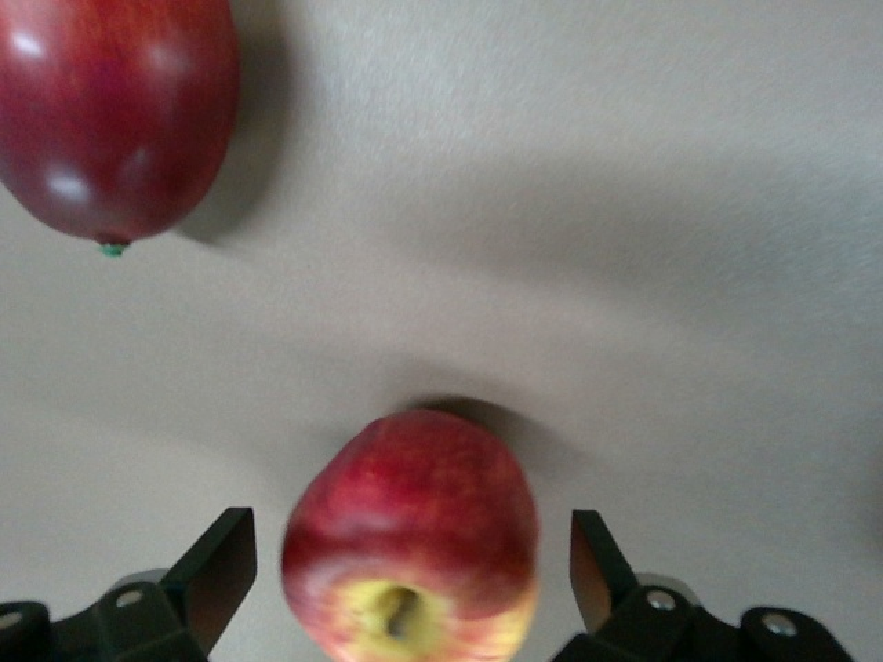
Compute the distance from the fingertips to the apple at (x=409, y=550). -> 1.7 in
